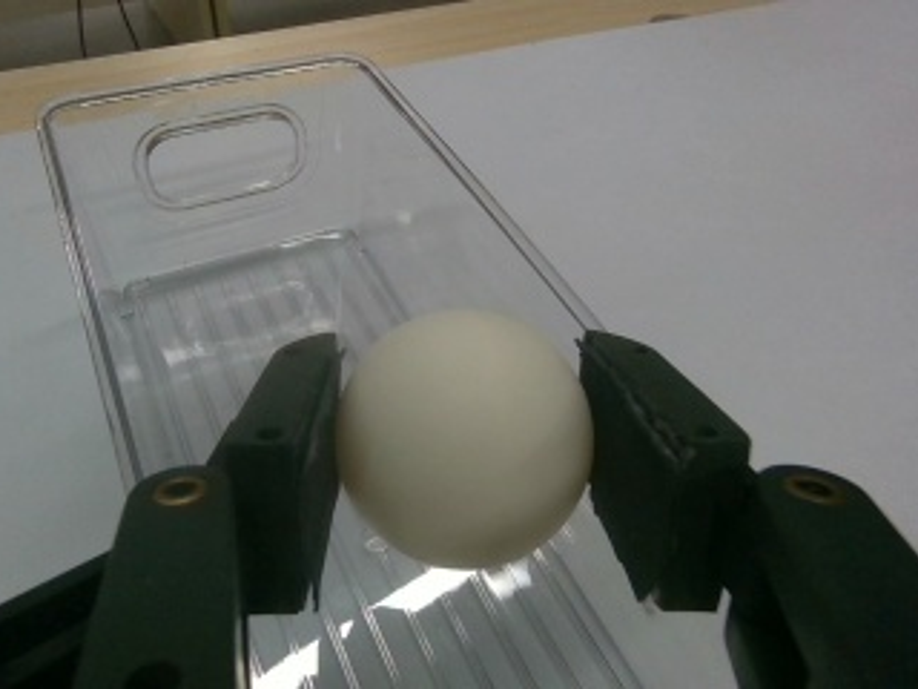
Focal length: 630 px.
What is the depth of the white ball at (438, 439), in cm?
9.2
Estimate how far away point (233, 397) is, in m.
0.204
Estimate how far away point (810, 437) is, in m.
0.213
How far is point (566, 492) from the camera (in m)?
0.087
